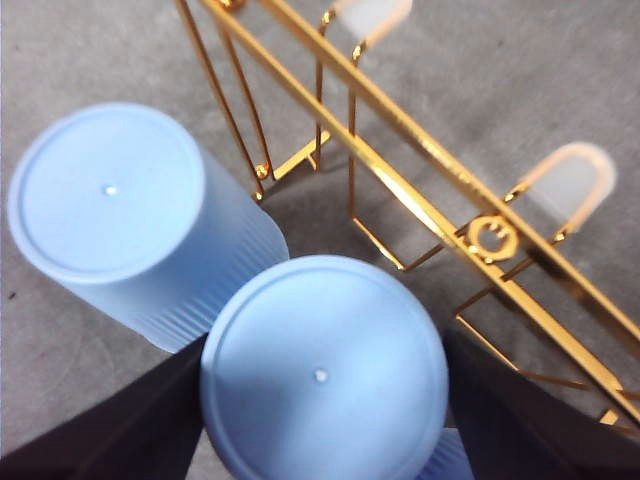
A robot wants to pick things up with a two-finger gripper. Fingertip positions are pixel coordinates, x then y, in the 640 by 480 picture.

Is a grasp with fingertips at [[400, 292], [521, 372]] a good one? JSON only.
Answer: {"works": false, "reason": "misses"}

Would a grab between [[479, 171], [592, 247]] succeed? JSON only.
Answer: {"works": true}

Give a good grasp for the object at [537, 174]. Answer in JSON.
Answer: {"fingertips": [[490, 170], [577, 264]]}

